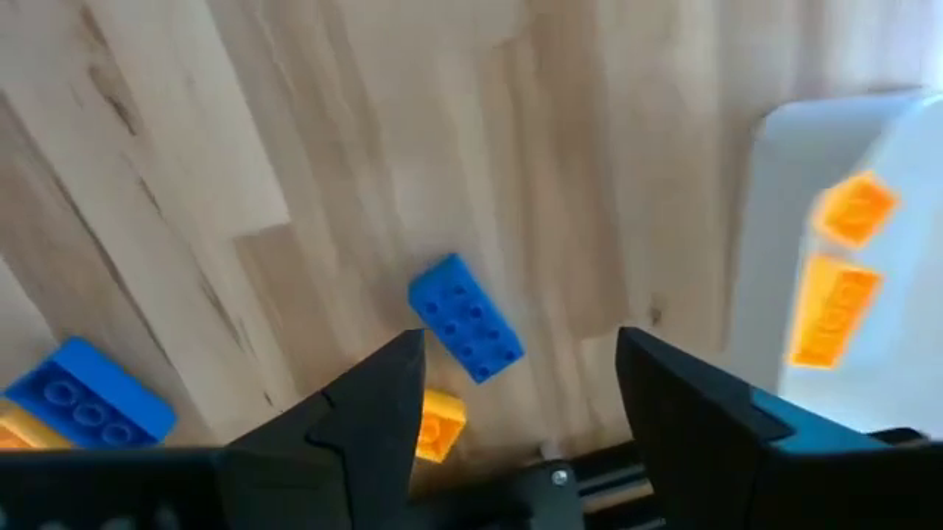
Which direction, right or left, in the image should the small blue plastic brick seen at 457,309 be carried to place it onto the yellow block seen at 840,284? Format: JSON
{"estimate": "right"}

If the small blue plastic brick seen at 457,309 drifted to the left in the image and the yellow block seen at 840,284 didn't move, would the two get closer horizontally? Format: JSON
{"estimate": "no"}

